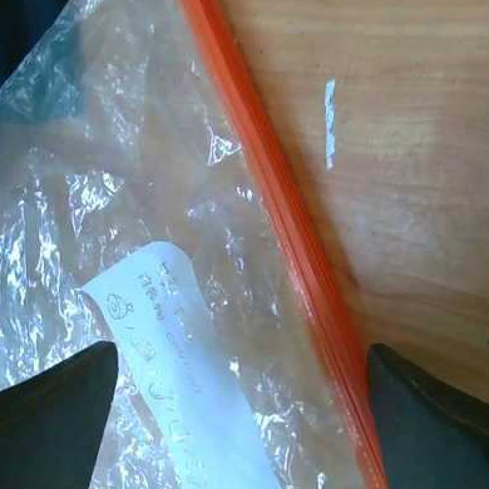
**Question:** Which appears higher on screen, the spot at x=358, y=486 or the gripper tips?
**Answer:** the gripper tips

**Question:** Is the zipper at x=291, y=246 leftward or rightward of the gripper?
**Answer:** right

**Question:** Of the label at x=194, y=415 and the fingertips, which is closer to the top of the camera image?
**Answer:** the fingertips

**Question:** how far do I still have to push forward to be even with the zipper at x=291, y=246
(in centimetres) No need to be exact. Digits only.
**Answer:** 3

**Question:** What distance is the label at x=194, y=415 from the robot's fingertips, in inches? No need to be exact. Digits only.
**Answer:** 3

